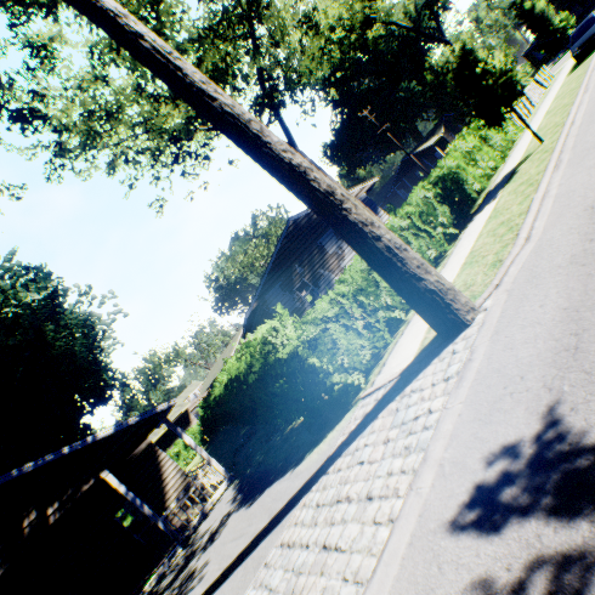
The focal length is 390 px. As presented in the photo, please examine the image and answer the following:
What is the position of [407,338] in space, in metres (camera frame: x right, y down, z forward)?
(2.68, 1.01, 9.37)

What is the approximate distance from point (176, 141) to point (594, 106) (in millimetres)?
18401

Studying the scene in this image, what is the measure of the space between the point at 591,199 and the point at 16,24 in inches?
686

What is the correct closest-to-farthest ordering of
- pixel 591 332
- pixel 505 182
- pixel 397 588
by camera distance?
1. pixel 397 588
2. pixel 591 332
3. pixel 505 182

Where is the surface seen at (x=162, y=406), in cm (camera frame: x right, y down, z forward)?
(-479, 389, 1365)

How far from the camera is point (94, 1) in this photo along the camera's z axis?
7.20m

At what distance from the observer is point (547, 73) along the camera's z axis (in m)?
30.5

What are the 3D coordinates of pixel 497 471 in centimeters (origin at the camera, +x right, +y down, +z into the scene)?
(197, 172, 369)

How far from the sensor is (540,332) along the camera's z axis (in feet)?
16.4

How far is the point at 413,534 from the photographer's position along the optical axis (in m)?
3.96

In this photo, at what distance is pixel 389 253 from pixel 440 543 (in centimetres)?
481

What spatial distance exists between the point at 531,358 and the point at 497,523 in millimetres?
2218

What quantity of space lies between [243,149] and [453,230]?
9.25 metres

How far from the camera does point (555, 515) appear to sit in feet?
9.39

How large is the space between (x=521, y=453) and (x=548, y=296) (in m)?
2.84

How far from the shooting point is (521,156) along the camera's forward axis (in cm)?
1576

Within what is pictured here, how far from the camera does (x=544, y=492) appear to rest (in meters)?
3.09

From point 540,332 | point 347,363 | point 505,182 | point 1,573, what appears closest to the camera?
point 540,332

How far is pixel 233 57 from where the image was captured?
26.1 meters

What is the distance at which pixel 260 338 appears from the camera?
32.9ft

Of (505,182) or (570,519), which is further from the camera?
(505,182)

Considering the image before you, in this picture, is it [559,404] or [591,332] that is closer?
[559,404]

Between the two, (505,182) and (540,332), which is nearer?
(540,332)
